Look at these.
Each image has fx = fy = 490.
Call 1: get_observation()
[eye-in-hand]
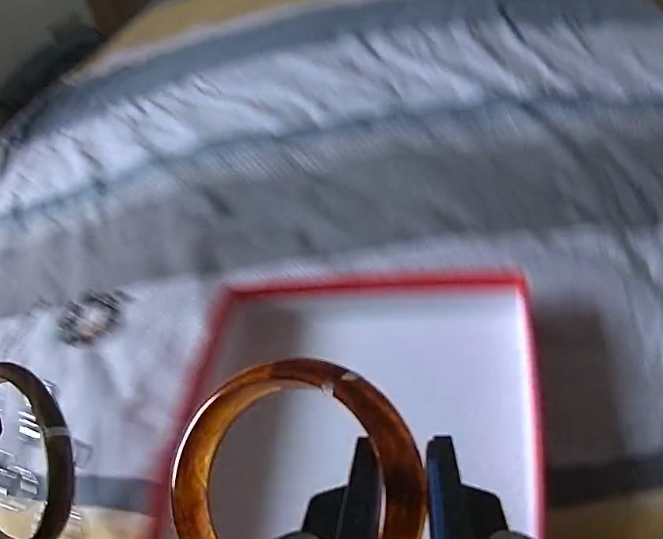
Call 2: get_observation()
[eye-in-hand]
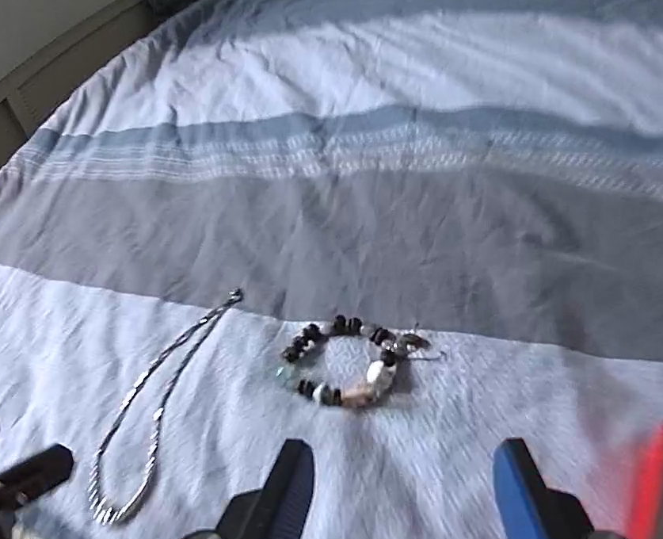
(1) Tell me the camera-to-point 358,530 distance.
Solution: 209 mm
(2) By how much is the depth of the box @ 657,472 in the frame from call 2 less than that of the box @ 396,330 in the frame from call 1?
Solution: 167 mm
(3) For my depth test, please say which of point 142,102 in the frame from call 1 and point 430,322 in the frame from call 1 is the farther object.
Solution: Point 142,102 in the frame from call 1
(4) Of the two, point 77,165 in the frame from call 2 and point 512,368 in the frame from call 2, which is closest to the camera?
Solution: Point 512,368 in the frame from call 2
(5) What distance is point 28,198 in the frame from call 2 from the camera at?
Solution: 597 mm
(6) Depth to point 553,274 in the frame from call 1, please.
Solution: 321 mm
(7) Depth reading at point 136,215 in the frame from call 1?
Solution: 534 mm
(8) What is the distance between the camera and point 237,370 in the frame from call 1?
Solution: 337 mm
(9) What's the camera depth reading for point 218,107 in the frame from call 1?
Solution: 713 mm
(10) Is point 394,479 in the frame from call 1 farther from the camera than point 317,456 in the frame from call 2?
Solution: No
